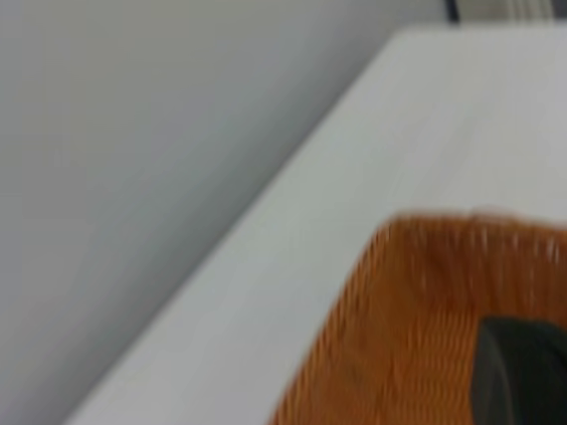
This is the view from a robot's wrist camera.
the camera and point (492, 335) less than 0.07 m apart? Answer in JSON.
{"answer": false}
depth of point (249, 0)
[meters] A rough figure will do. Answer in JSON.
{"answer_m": 0.71}
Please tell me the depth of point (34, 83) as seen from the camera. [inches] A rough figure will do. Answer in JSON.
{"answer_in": 21}
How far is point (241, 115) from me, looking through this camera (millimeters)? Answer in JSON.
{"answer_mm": 725}
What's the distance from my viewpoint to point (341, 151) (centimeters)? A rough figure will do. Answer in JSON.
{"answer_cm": 74}
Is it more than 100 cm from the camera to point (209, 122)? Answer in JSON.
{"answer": false}
